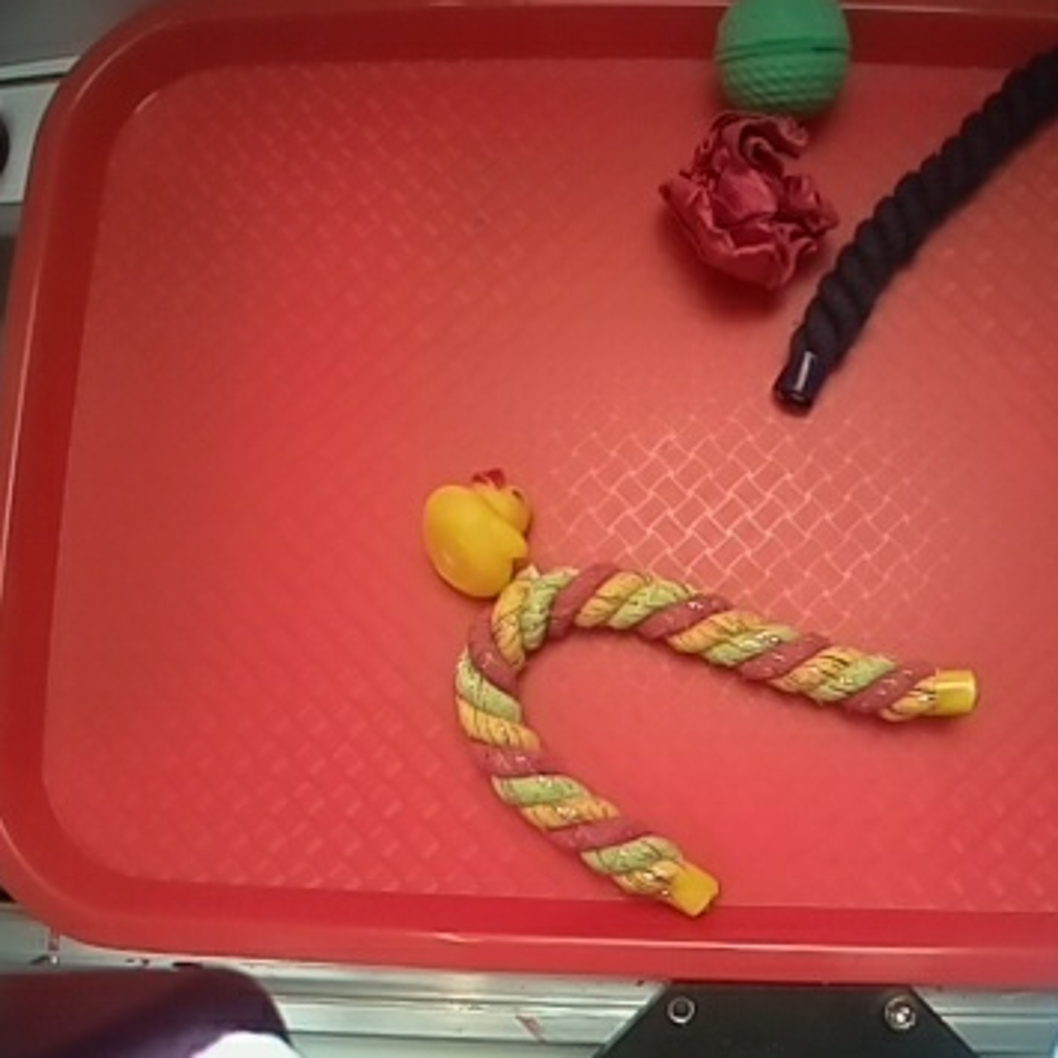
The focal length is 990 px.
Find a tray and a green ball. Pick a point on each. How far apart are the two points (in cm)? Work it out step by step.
Tray: at (278, 394), depth: about 30.7 cm
Green ball: at (782, 46), depth: about 29.1 cm
Difference across the image: about 18.8 cm
Depth difference = 30.7 - 29.1 = 1.6 cm
Distance = sqrt(difference across the image^2 + depth difference^2) = sqrt(18.8^2 + 1.6^2) = 18.9 cm
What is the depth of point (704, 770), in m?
0.29
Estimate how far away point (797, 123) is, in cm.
30.6
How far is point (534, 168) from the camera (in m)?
0.31
